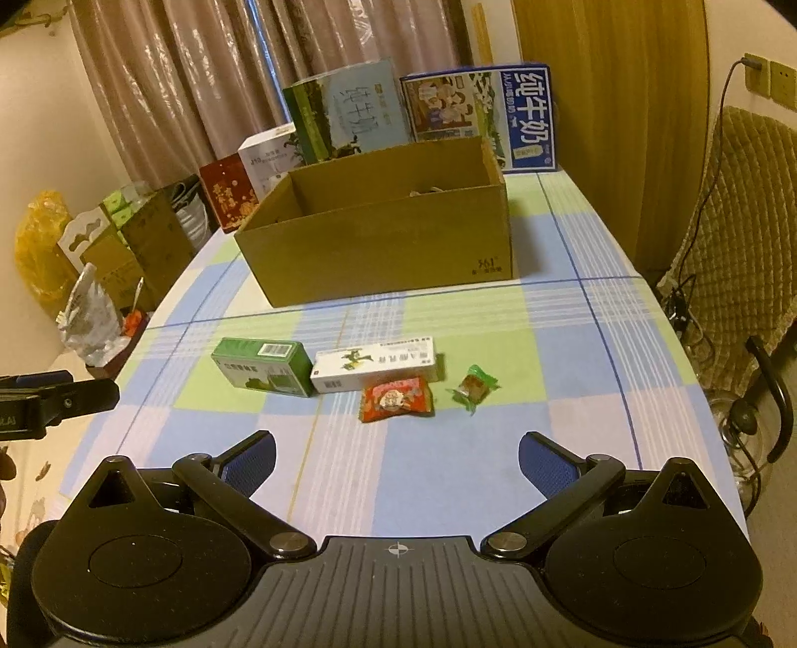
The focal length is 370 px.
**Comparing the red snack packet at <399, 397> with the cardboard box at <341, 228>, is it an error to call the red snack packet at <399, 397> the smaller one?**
no

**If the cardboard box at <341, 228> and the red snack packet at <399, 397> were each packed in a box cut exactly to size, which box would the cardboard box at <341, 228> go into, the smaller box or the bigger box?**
the bigger box

